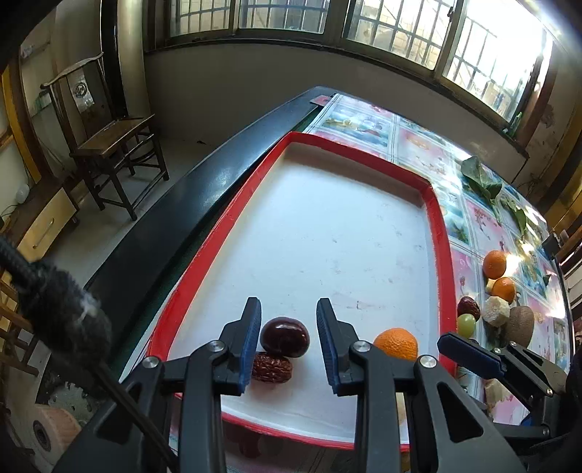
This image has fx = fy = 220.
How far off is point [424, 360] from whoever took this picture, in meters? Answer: 0.064 m
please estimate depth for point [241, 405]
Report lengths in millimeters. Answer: 113 mm
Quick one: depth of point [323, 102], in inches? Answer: 15.9 in
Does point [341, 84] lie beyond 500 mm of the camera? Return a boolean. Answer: true
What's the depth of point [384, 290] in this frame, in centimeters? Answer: 17.3 cm
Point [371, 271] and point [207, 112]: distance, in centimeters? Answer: 156.7 cm
